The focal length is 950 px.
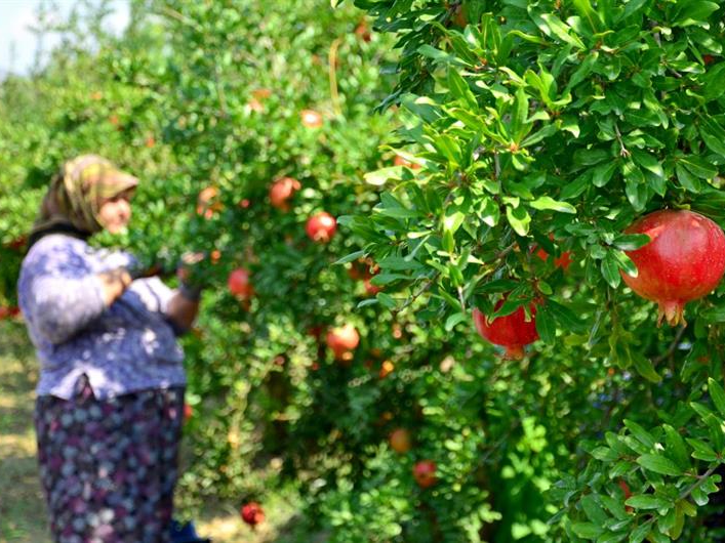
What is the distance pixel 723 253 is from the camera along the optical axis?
110 centimetres

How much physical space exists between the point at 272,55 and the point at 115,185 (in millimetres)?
641

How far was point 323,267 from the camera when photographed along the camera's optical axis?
2.58 metres

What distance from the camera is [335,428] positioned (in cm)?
385

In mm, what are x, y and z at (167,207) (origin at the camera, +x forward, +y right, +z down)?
(3387, -695, -229)

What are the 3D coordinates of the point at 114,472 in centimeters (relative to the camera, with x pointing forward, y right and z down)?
(289, -76, 61)

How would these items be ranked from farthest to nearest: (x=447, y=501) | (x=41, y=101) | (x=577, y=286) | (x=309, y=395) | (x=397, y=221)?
1. (x=41, y=101)
2. (x=309, y=395)
3. (x=447, y=501)
4. (x=577, y=286)
5. (x=397, y=221)

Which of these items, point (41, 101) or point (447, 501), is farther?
point (41, 101)

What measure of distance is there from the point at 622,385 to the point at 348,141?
37.5 inches

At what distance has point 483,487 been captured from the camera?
292cm

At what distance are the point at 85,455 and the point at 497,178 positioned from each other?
7.12 ft

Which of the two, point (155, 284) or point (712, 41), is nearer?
point (712, 41)

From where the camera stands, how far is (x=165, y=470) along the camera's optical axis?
10.00ft

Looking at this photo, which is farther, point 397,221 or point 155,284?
point 155,284

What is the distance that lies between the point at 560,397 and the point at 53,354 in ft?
5.00

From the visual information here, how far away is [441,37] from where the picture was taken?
1.30 m

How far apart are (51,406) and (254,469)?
2487mm

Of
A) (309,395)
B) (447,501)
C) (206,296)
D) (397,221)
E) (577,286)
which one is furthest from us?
(206,296)

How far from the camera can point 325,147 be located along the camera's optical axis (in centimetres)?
255

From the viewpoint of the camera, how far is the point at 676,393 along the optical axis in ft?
5.96

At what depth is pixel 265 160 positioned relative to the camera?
254 cm

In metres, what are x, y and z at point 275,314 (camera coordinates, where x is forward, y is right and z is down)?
(2.70, -0.25, 0.12)

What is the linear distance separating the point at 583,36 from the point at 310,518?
312cm
